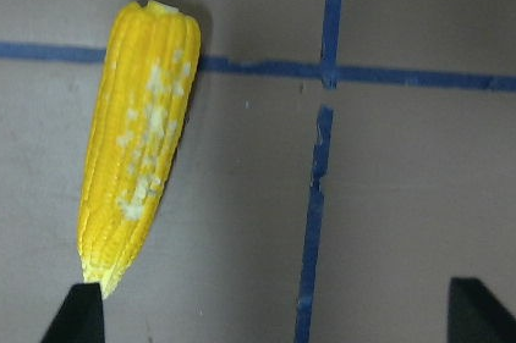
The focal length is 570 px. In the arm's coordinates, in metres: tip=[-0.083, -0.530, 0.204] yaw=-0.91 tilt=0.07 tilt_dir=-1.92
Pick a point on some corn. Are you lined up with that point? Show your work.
Corn: pixel (152, 59)
Going straight down, the gripper lands at: (236, 127)
Offset right in the picture ≈ -0.046 m
Offset up in the picture ≈ 0.050 m
Picture right, in the arm's axes = (cos(yaw), sin(yaw)) = (cos(-0.91), sin(-0.91)) = (0.614, -0.790)
Picture up, in the arm's axes = (-sin(yaw), cos(yaw)) = (0.790, 0.614)
Move = offset right × picture right + offset up × picture up = -0.046 × (0.614, -0.790) + 0.050 × (0.790, 0.614) = (0.011, 0.067) m
New position = tip + move = (-0.083, -0.530) + (0.011, 0.067) = (-0.072, -0.463) m
Distance to move = √(0.011² + 0.067²) = 0.068 m
Lined up (within 0.02 m)? 0.068 ≥ 0.02, so no
